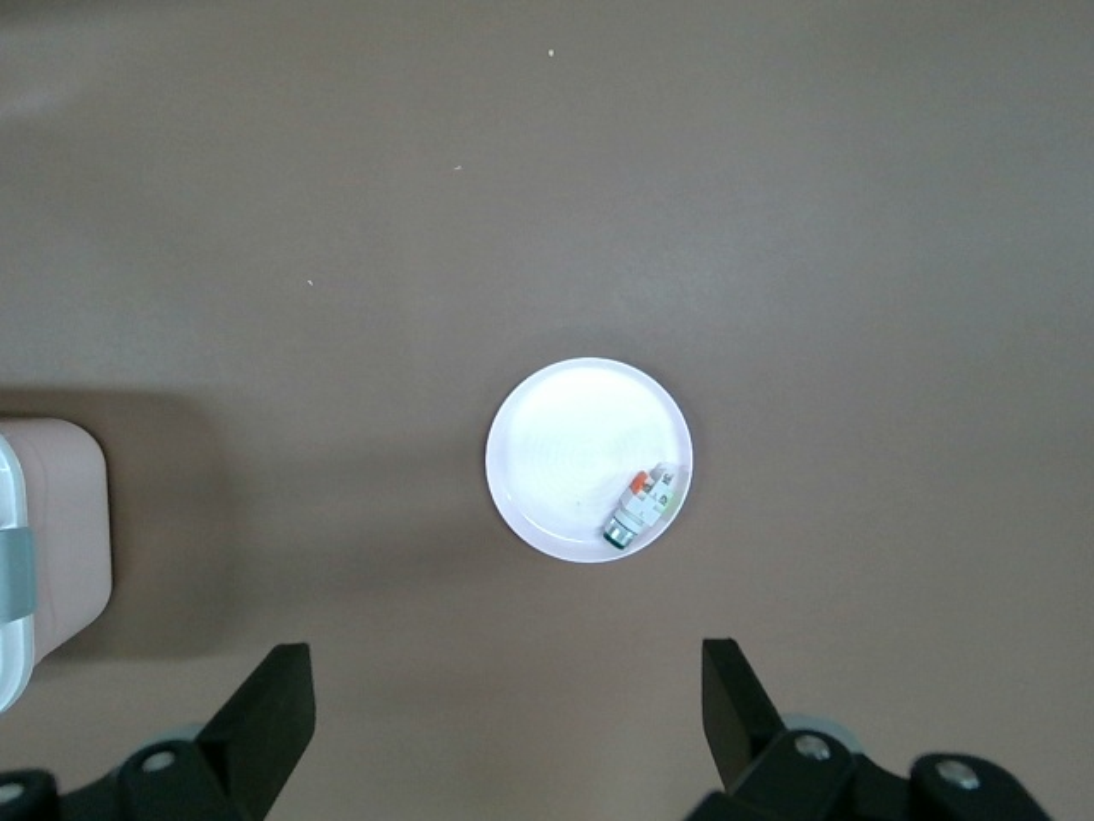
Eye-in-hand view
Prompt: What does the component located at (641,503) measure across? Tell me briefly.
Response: The true width of the component located at (641,503) is 1.6 in.

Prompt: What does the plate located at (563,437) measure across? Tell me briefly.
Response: The true width of the plate located at (563,437) is 7.3 in.

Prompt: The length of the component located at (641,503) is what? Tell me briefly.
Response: Tip to tip, the component located at (641,503) measures about 3.4 in.

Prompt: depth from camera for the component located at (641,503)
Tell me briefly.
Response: The camera is separated from the component located at (641,503) by 22.6 in.

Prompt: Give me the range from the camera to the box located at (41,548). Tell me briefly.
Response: The box located at (41,548) sits 19.8 in from the camera.

